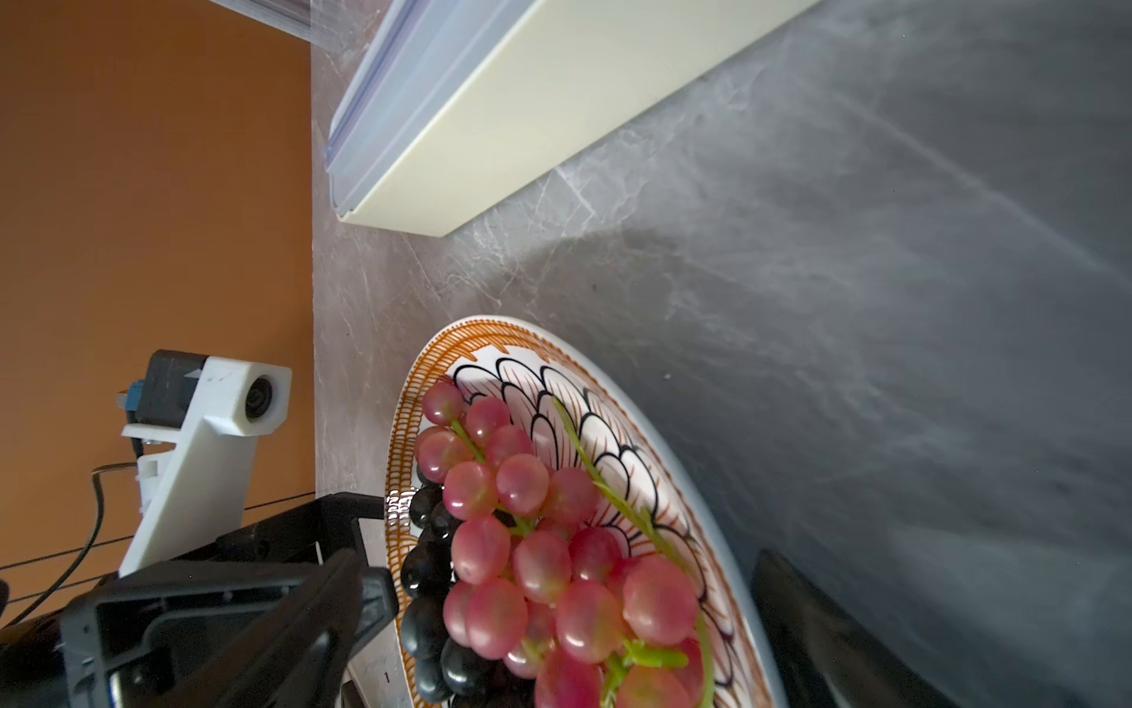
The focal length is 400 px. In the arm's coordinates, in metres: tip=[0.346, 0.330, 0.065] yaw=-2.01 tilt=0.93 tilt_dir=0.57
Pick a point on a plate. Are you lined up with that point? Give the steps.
Plate: at (501, 357)
Where the gripper would land, going straight down: (677, 511)
Offset right in the image ~ -0.064 m
Offset up in the image ~ 0.045 m
Image right, in the arm's axes = (cos(yaw), sin(yaw)) = (cos(-2.01), sin(-2.01)) = (-0.425, -0.905)
Image up, in the arm's axes = (-sin(yaw), cos(yaw)) = (0.905, -0.425)
Move = offset right * image right + offset up * image up = -0.064 * (-0.425, -0.905) + 0.045 * (0.905, -0.425) = (0.068, 0.039) m
Goal = tip + move = (0.346, 0.330) + (0.068, 0.039) = (0.414, 0.369) m
Length of the move = sqrt(0.068**2 + 0.039**2) = 0.078 m
Lined up (within 0.02 m)? 0.078 >= 0.02, so no
